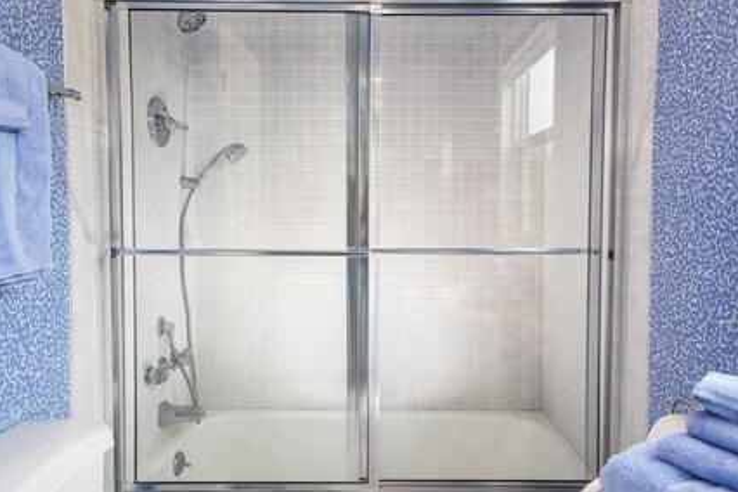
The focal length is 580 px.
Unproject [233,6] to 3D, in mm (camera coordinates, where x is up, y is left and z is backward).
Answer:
(722, 408, -1722)

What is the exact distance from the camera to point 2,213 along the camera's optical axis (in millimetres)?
1090

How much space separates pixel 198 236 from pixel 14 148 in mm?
701

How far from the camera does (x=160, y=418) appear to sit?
1891 millimetres

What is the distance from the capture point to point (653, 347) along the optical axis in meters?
1.52

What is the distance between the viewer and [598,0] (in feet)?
5.44

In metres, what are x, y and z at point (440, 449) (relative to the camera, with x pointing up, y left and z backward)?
(-0.65, -0.23, -1.86)

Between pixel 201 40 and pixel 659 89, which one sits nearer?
pixel 659 89

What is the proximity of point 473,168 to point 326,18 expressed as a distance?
2.10ft

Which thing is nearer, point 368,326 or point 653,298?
point 653,298

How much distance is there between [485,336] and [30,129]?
1.38m

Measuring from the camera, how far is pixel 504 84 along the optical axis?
1753 millimetres

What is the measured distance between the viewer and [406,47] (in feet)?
5.66

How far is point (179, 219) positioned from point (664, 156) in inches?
54.8

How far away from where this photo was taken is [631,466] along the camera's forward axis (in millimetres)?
859

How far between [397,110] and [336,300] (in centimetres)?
63

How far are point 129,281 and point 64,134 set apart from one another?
0.48m

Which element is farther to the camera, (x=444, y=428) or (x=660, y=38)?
(x=444, y=428)

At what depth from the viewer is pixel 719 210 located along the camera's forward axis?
1194 mm

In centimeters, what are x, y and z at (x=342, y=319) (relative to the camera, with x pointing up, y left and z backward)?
(-23, 8, -186)

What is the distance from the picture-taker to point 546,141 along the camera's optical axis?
176 centimetres
